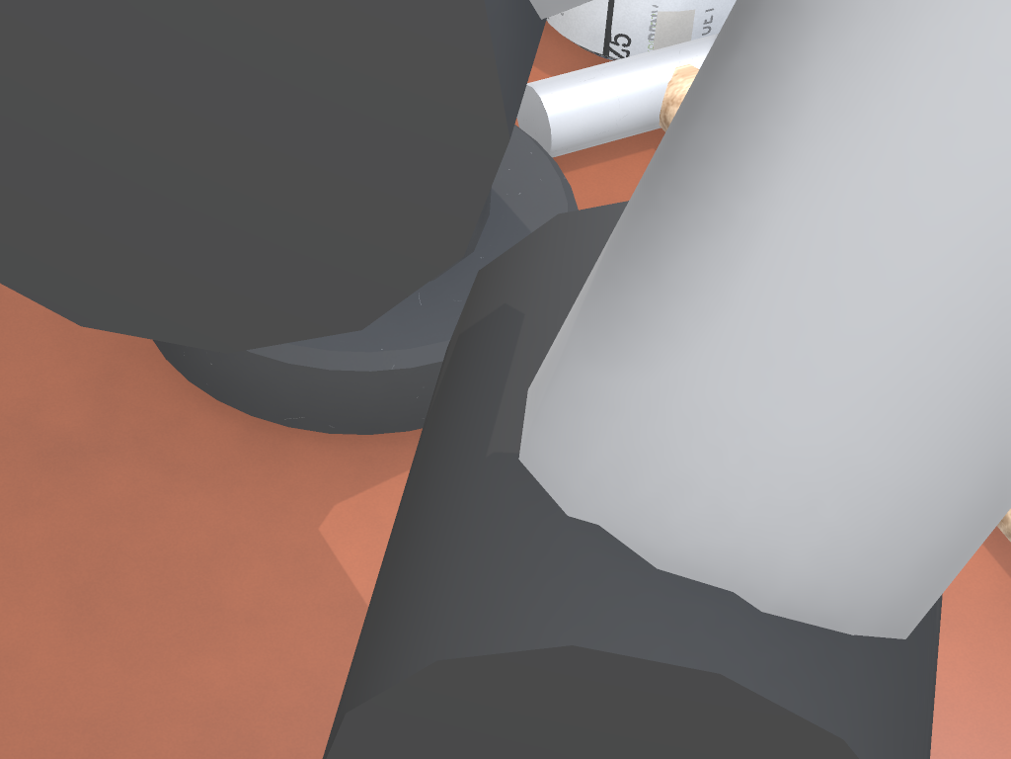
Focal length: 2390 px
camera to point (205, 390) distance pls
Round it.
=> 74 cm
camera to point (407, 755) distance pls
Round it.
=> 40 cm
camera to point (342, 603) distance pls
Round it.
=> 68 cm
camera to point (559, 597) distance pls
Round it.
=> 38 cm
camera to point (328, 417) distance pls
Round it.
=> 72 cm
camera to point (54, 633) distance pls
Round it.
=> 67 cm
